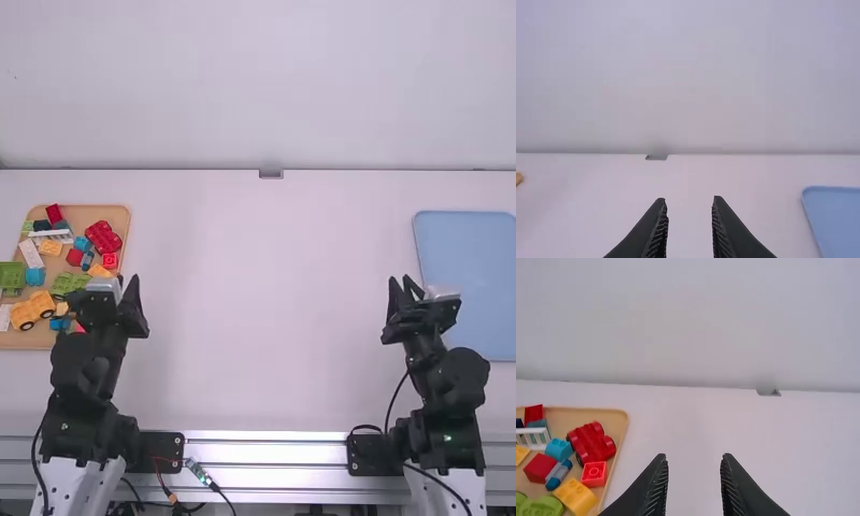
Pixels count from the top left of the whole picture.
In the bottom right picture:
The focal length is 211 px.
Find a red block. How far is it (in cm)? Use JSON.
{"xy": [594, 474], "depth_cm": 32.1}
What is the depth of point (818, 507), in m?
0.326
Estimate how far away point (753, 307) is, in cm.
50.0
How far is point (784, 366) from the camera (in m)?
0.592
